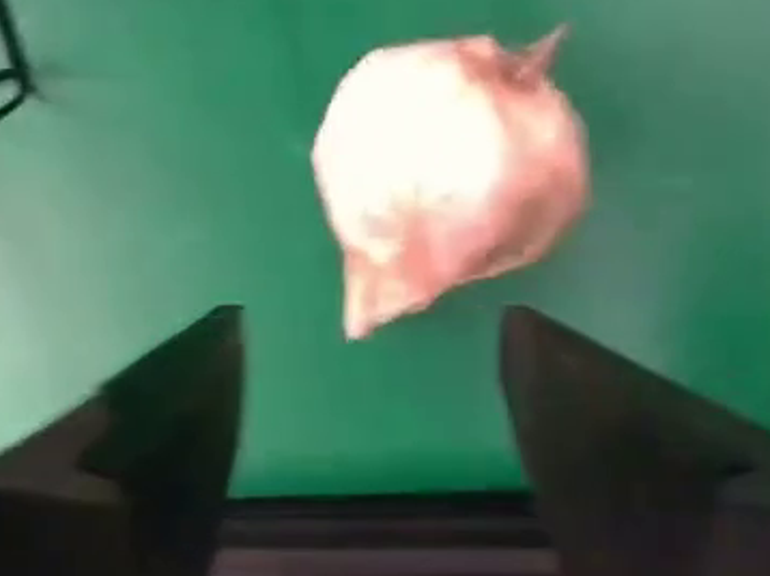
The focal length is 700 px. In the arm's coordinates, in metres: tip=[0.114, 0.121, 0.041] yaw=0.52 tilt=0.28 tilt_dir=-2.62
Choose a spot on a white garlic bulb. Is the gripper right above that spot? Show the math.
White garlic bulb: pixel (454, 181)
Spot straight below the gripper: (424, 238)
Gap right in the picture ≈ 0.009 m
Gap up in the picture ≈ 0.026 m
Picture right, in the arm's axes = (cos(yaw), sin(yaw)) = (cos(0.52), sin(0.52)) = (0.868, 0.497)
Picture up, in the arm's axes = (-sin(yaw), cos(yaw)) = (-0.497, 0.868)
Move = gap right × picture right + gap up × picture up = 0.009 × (0.868, 0.497) + 0.026 × (-0.497, 0.868) = (-0.005, 0.027) m
Goal = tip + move = (0.114, 0.121) + (-0.005, 0.027) = (0.109, 0.148) m
Distance to move = √((-0.005)² + 0.027²) = 0.027 m
Lined up (within 0.02 m)? 0.027 ≥ 0.02, so no
